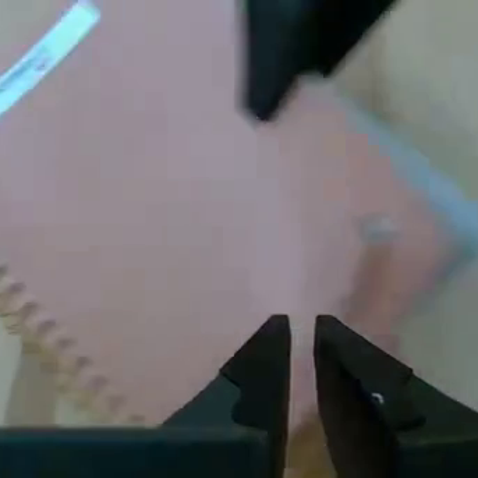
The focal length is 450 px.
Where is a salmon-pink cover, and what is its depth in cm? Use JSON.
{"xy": [149, 220], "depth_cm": 16.5}
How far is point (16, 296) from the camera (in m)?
0.159
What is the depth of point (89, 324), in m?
0.158
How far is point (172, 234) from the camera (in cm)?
16.4
